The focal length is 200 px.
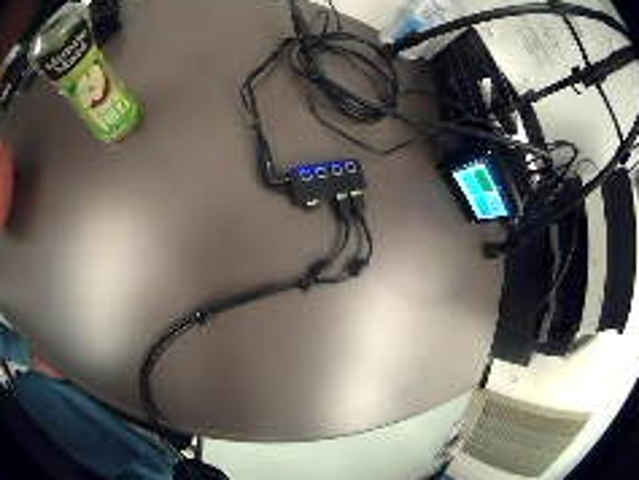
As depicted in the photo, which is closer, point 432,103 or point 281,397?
point 281,397

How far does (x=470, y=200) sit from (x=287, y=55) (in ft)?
1.19

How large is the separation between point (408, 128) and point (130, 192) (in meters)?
0.39

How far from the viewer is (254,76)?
7.27 inches

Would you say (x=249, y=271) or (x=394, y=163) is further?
(x=394, y=163)

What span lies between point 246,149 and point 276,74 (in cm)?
12.8

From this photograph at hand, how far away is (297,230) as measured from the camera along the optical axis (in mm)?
217

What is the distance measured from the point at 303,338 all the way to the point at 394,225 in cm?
17.4

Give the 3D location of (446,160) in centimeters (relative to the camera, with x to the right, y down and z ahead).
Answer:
(20.7, -12.2, 28.2)

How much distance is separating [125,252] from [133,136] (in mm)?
136

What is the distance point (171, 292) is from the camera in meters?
0.17

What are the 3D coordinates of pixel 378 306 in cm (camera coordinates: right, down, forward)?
(7.2, 8.1, 24.0)

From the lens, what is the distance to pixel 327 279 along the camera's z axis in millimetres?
218

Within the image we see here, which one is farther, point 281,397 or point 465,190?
point 465,190

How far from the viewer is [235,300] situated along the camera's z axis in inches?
7.21

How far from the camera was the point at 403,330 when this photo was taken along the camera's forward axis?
24.9 cm

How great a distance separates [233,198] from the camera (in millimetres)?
197

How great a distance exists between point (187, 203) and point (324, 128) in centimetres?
18.7

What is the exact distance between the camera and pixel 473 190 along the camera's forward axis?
0.26 meters

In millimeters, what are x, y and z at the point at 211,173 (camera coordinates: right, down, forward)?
(-114, -68, 190)

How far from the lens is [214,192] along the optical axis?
0.19 m
